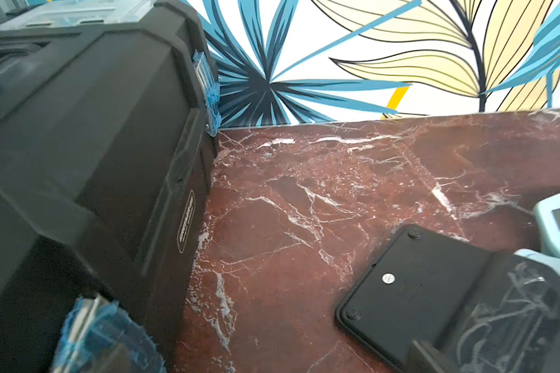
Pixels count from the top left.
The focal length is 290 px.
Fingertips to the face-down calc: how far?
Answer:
18.3 cm
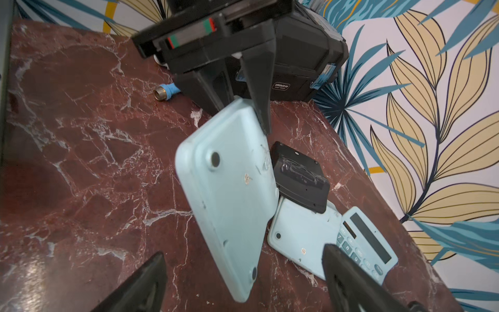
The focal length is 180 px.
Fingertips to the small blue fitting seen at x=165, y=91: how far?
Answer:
32.2 cm
